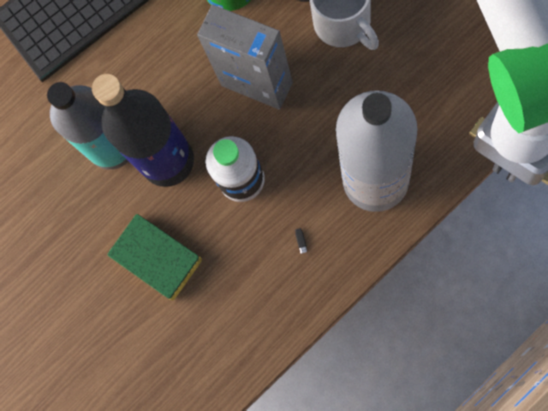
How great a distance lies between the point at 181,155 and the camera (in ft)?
3.945

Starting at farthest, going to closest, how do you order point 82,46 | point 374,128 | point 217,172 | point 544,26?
point 82,46, point 217,172, point 374,128, point 544,26

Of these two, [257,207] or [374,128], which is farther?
[257,207]

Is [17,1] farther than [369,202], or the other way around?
[17,1]

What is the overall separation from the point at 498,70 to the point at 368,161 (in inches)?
8.67

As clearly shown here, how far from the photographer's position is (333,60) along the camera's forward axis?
1283mm

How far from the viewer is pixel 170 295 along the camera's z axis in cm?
121.1

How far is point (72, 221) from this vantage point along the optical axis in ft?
4.179

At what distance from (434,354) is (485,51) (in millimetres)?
867

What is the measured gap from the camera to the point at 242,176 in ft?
3.784

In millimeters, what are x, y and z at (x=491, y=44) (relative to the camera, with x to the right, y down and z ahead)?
(295, -219, 1265)

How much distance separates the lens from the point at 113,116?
1040mm

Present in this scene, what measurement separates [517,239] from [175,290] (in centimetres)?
101.0

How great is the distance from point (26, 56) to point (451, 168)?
612mm

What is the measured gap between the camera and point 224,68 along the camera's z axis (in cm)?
120.2

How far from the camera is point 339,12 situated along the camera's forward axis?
1.293 m

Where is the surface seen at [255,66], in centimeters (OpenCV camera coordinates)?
(-2.2, -16.9, 113.1)

